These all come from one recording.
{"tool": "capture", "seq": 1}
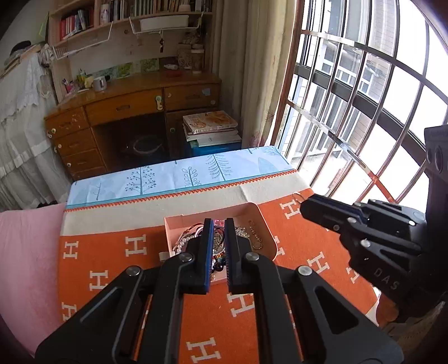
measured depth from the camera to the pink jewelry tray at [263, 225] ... 301 mm
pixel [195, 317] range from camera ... 206 mm
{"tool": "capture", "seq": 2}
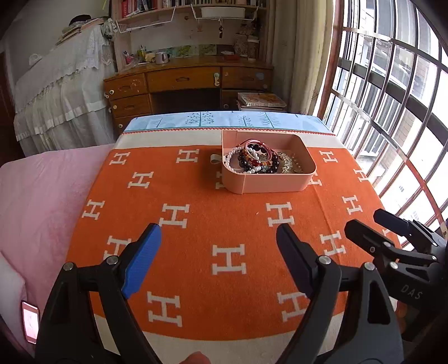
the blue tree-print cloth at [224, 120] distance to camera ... 482 mm
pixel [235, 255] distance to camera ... 221 mm
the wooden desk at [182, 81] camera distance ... 976 mm
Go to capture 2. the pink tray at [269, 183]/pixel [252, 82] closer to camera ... the pink tray at [269, 183]
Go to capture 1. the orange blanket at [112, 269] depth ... 243 mm
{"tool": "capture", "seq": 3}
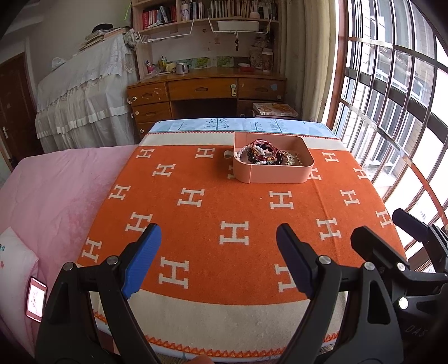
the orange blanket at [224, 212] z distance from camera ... 297 mm
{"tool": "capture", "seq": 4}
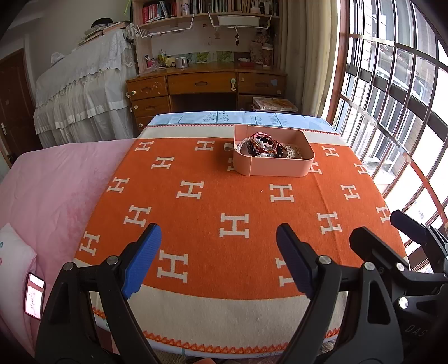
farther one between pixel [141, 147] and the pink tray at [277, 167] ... pixel [141, 147]
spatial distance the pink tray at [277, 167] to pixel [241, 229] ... 144 mm
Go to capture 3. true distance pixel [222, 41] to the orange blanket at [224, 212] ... 1611 mm
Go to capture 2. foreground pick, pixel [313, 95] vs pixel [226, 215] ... pixel [226, 215]
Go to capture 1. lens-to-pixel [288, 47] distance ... 425 mm
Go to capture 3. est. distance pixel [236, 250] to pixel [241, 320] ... 109 mm
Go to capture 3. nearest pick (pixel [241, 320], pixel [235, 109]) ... pixel [241, 320]
